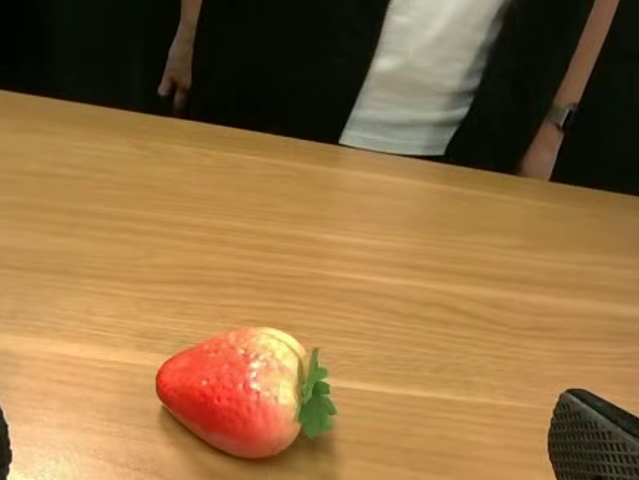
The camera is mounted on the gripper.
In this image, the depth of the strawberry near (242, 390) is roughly 24.7 centimeters.
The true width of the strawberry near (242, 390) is 7.0 centimeters.
